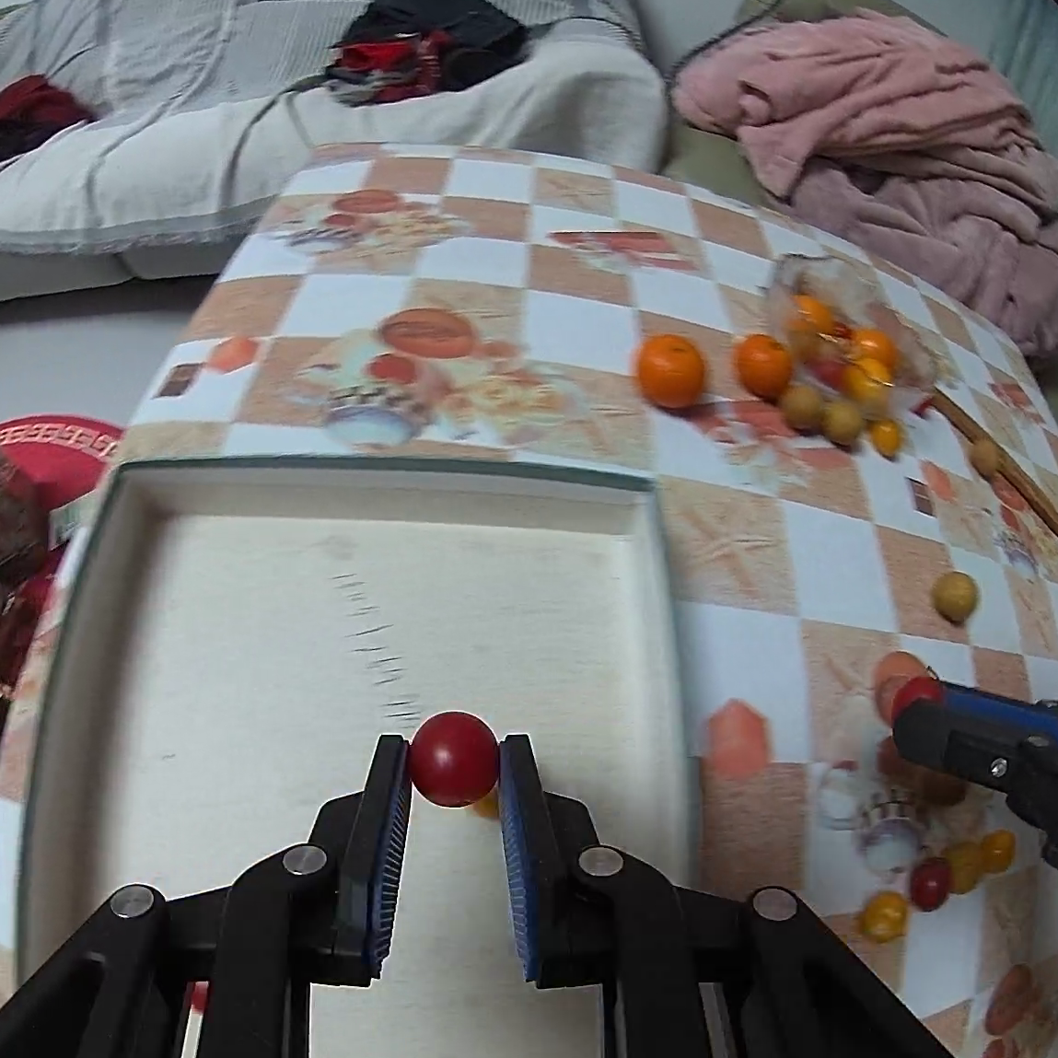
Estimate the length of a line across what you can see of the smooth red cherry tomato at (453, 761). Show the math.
Physical size ≈ 2.1 cm
Endpoints: (453, 711), (453, 808)
Apparent size = 808 - 711 = 97 px
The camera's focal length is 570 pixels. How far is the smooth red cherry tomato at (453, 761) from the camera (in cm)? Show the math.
Distance = focal length · physical size / apparent size = 570 · 2.1 / 97 = 12.3 cm
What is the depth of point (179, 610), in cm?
20.2
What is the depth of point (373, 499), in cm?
21.5
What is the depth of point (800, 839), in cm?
17.7
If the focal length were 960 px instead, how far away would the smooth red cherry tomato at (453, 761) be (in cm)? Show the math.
Distance = focal length · physical size / apparent size = 960 · 2.1 / 97 = 20.8 cm
